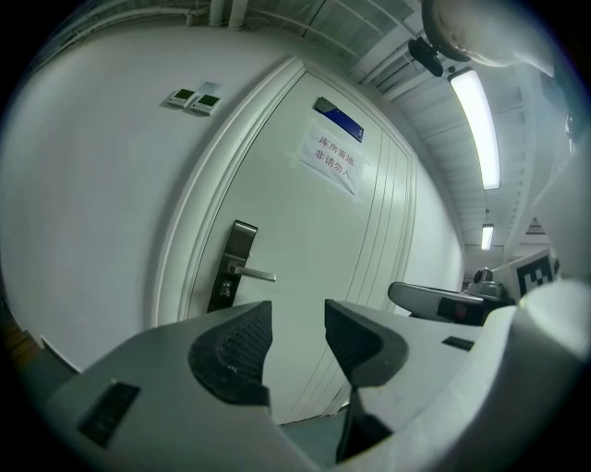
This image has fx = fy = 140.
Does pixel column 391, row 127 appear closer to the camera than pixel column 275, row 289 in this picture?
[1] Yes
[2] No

[2]

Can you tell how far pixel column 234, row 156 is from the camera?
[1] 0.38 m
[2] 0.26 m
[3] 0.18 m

[1]

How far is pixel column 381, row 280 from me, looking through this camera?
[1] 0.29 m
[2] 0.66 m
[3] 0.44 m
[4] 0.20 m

[2]

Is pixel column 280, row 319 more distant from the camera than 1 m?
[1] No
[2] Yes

[1]

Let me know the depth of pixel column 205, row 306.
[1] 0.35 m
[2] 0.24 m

[1]

